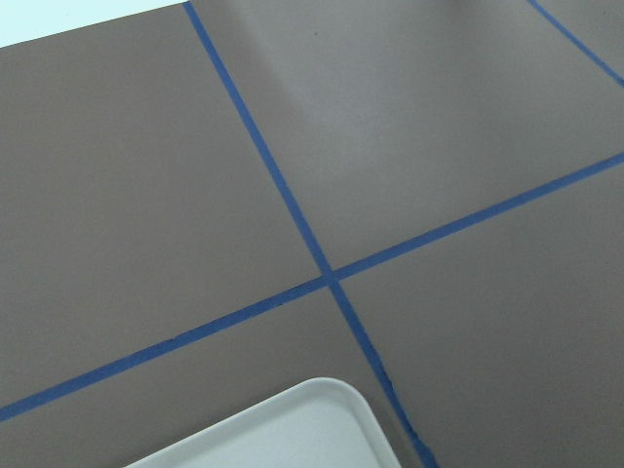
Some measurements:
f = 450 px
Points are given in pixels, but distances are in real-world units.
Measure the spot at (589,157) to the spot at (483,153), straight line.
It's about 105mm.
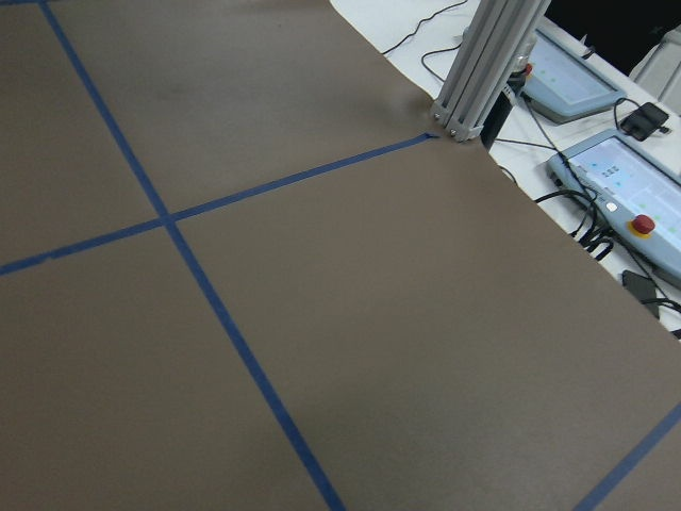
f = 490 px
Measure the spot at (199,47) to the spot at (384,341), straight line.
It's about 456mm.
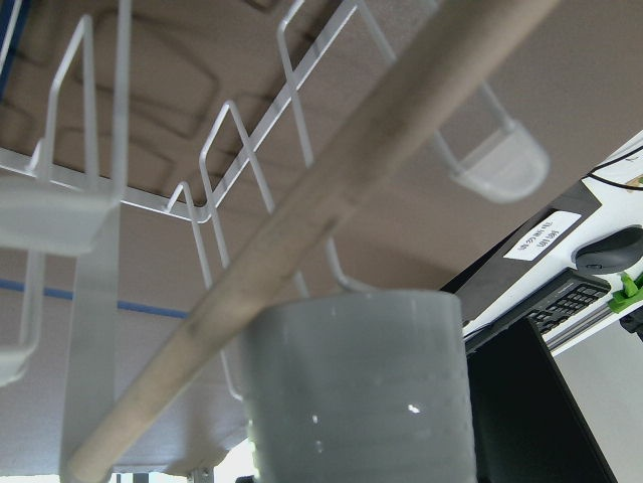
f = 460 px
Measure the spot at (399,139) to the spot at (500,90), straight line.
It's about 258mm.
